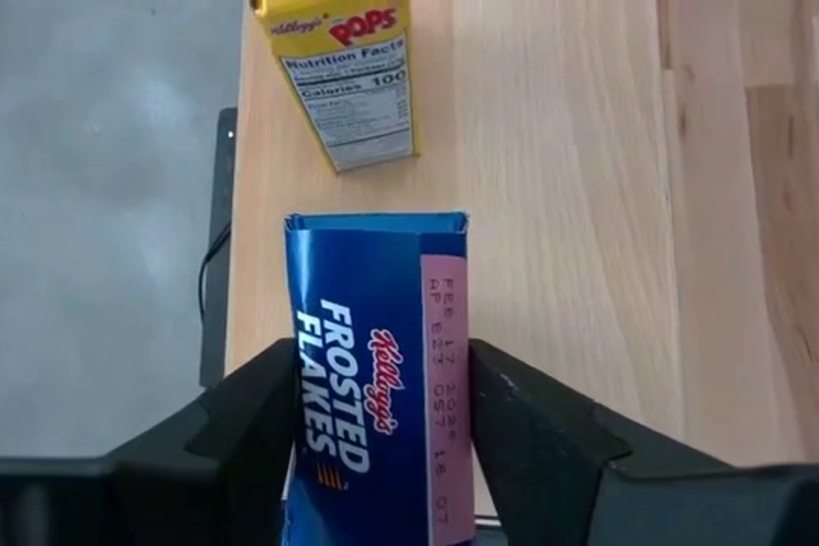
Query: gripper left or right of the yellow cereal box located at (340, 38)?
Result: right
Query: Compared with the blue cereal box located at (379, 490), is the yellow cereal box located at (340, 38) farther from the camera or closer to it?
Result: farther
